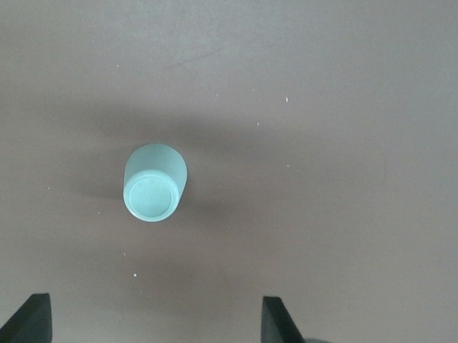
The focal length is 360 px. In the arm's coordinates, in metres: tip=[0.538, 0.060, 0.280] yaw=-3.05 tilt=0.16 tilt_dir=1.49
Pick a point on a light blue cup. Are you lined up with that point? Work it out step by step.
Light blue cup: at (155, 177)
Where the gripper would land: (176, 176)
Offset right in the picture ≈ -0.020 m
Offset up in the picture ≈ 0.004 m
Picture right, in the arm's axes = (cos(yaw), sin(yaw)) = (cos(-3.05), sin(-3.05)) = (-0.996, -0.091)
Picture up, in the arm's axes = (-sin(yaw), cos(yaw)) = (0.091, -0.996)
Move = offset right × picture right + offset up × picture up = -0.020 × (-0.996, -0.091) + 0.004 × (0.091, -0.996) = (0.020, -0.002) m
Target = tip + move = (0.538, 0.060) + (0.020, -0.002) = (0.558, 0.058) m
Distance to move = √(0.020² + (-0.002)²) = 0.02010 m
Lined up (within 0.02 m)? 0.02010 ≥ 0.02, so no
